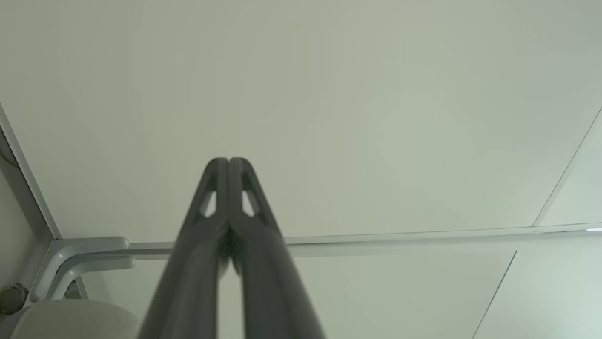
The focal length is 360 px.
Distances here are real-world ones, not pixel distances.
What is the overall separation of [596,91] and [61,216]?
3.741 ft

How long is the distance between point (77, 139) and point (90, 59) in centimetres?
17.7

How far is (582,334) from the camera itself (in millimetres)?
1354

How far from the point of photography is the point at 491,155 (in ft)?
2.732

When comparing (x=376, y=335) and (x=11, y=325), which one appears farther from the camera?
(x=376, y=335)

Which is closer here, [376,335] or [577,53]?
[577,53]

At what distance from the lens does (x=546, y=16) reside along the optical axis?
25.80 inches

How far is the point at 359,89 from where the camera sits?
686 millimetres

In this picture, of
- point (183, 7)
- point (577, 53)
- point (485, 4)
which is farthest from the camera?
point (577, 53)

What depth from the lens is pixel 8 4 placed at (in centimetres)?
48.3

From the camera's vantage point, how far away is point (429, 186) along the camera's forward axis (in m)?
0.866

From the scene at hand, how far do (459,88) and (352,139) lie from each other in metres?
0.212

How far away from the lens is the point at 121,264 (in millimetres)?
899

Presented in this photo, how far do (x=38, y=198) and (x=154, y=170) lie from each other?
28.3cm

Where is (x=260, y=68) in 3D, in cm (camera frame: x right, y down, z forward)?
(-7.1, -17.8, 62.9)

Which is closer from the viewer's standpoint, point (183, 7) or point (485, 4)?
point (183, 7)

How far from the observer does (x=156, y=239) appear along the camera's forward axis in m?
0.862

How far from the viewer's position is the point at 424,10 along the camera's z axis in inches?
24.15

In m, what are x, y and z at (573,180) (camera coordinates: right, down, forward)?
(0.599, 0.022, 0.906)

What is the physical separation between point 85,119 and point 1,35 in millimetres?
194

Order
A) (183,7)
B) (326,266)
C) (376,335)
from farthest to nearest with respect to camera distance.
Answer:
(376,335) > (326,266) > (183,7)

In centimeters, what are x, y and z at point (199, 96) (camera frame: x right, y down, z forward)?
(-18.6, -13.3, 64.2)

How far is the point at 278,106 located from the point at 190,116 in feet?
0.553
